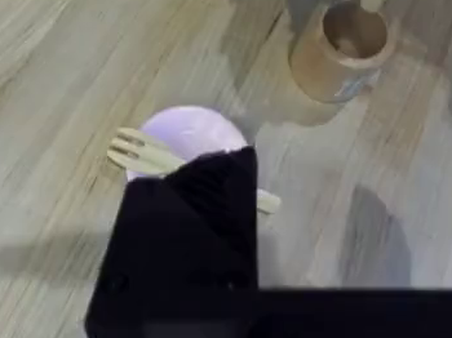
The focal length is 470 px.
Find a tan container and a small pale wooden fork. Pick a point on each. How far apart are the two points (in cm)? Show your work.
Tan container: at (337, 66), depth ≈ 30.1 cm
Small pale wooden fork: at (140, 152), depth ≈ 29.1 cm
Gap across the image ≈ 13.6 cm
Depth gap = 30.1 - 29.1 = 1.0 cm
Straight-line distance = sqrt(gap across the image^2 + depth gap^2) = sqrt(13.6^2 + 1.0^2) = 13.6 cm
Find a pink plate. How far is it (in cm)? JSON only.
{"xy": [189, 127], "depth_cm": 31.6}
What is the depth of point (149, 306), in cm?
12.7
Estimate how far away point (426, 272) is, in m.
0.32
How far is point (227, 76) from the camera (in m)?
0.34
